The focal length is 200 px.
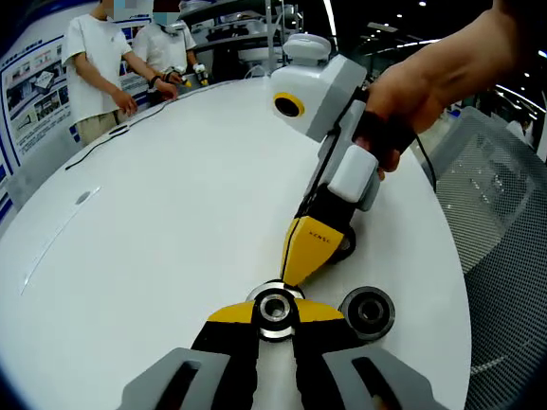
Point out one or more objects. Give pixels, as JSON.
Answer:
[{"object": "mesh chair", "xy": [504, 252]}]

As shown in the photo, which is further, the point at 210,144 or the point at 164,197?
the point at 210,144

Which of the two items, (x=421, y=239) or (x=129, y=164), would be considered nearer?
(x=421, y=239)

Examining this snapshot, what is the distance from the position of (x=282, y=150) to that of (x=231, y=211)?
0.512 feet

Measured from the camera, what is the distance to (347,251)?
0.555ft

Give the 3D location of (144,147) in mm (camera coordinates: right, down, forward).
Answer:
(-313, -143, 403)

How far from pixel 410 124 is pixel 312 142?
21.4 centimetres

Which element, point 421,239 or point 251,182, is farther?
point 251,182

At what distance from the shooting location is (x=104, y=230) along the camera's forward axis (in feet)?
0.66

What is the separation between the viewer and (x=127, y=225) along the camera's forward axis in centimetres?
20.6

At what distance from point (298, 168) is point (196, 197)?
0.469 ft

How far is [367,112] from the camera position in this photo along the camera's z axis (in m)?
0.12

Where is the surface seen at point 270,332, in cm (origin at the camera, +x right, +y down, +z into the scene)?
(-0.2, 7.9, 10.7)

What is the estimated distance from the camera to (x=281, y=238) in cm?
18.7

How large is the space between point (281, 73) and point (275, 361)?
0.21 meters

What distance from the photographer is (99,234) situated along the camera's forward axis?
194mm

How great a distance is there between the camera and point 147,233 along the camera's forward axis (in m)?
0.20

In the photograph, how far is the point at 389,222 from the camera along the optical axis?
0.20 meters
